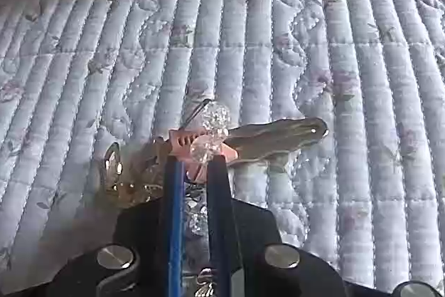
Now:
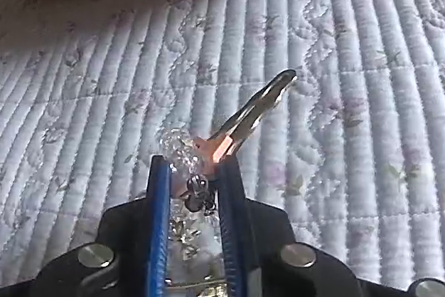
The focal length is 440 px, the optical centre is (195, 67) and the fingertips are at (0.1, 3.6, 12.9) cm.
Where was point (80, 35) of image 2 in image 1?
out of view
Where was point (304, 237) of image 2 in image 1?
[289, 222]
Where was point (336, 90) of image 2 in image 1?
[325, 62]
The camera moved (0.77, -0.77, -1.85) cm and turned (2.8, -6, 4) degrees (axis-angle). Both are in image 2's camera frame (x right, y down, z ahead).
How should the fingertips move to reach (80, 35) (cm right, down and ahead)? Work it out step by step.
Same point in image 1: out of view, so can't triangulate
Depth ≈ 26.0 cm
Right of the camera = (x − centre x) × depth ÷ focal length = (80 − 195) × 26.0 ÷ 440 = -6.8 cm
Down from the camera = (y − centre y) × depth ÷ focal length = (35 − 67) × 26.0 ÷ 440 = -1.9 cm
From the fingertips = (right, down, depth) − fingertips = (-6.8, -1.9, 26.0) − (0.1, 3.6, 12.9) = (-6.9, -5.5, 13.1) cm
Between the fingers? no
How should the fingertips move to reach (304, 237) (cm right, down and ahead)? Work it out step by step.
Same point in image 1: (289, 222)
Lens distortion: significant, but it mostly cancels in the depth
Corrected for the turn = (289, 222) rotated by (-2.8, 6, -4) degrees = (353, 243)
Disparity in x = 353 − 304 = 49 px
Pixels from centre = 353 − 195 = 158 px
Depth = (focal length × move right − pixels from centre × move ahead) ÷ disparity = (440 × 0.77 − 158 × (-1.85)) ÷ 49 = (338.8 − (-292.3)) ÷ 49 = 631.1 ÷ 49 = 12.9 cm
Right of the camera ≈ 3.5 cm
Down from the camera ≈ 5.4 cm
From the fingertips = (right, down, depth) − fingertips = (3.5, 5.4, 12.9) − (0.1, 3.6, 12.9) = (3.4, 1.8, 0.0) cm
Between the fingers? maybe
